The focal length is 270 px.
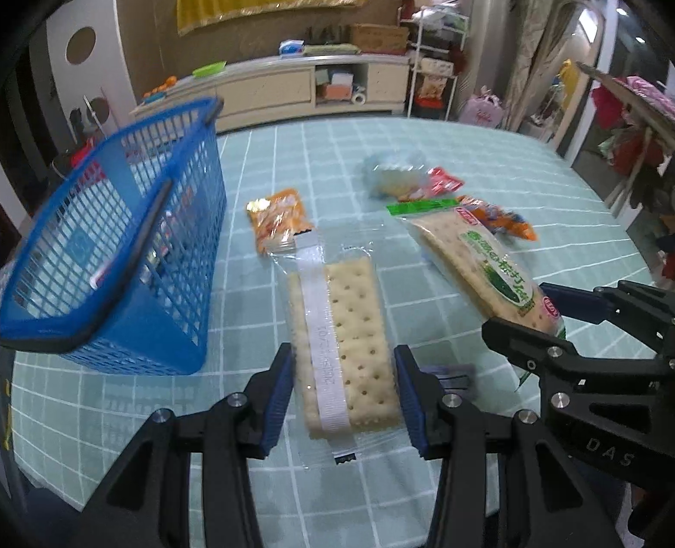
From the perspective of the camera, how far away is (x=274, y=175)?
317mm

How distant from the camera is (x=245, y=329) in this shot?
197 millimetres

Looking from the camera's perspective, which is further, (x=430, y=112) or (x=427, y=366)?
(x=430, y=112)

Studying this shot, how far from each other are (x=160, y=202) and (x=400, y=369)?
131 mm

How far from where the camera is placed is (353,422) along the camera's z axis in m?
0.09

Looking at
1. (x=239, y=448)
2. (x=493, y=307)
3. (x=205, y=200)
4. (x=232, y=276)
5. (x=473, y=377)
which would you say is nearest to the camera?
(x=239, y=448)

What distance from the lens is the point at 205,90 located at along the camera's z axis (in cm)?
107.1

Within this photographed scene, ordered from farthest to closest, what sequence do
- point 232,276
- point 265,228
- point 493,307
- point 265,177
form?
1. point 265,177
2. point 265,228
3. point 232,276
4. point 493,307

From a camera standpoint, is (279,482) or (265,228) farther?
(265,228)

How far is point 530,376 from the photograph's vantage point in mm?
167

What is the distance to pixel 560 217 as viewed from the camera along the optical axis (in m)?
0.29

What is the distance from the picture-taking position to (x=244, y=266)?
0.765 ft

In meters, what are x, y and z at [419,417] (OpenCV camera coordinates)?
(0.025, 0.044, 0.070)

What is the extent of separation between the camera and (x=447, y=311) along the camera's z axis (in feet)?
0.68

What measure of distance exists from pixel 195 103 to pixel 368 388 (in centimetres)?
29.5

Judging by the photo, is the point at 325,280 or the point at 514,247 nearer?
the point at 325,280

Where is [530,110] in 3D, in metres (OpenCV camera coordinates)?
(1.539, -1.335, 1.376)

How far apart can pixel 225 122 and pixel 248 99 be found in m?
0.20

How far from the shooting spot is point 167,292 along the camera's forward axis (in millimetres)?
124

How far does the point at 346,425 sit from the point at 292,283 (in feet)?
0.22

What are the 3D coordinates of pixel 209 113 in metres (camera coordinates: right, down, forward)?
(-0.104, -0.131, 0.167)

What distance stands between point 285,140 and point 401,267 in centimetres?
28.9

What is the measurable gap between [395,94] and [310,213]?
5.262 feet
